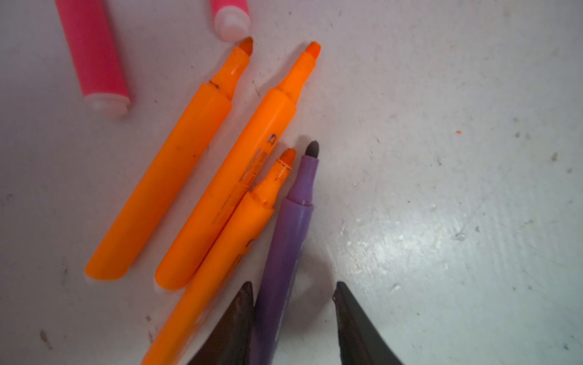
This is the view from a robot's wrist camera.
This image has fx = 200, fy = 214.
In the picture from the camera on the wrist, what's the up/down difference between the purple pen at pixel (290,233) and the gripper's direction line? Tell me briefly.
Target offset 0.03 metres up.

Let me know the depth of the purple pen. Tell me briefly.
The camera is 0.09 metres from the purple pen.

